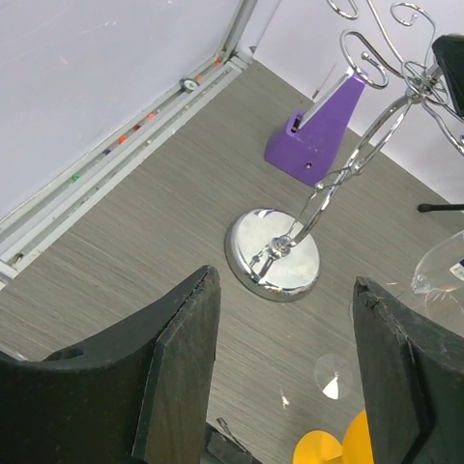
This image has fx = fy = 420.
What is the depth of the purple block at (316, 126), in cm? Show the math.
Physical size ≈ 18.1 cm
Edge pixels: (289, 173), (345, 79)
Size in the image = √((345 − 289)² + (173 − 79)²) = 109 px
Distance = focal length × physical size ÷ size in the image = 420 × 18.1 ÷ 109 = 69.7 cm
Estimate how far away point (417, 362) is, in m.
0.074
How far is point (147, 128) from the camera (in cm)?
65.6
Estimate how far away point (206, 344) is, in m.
0.120
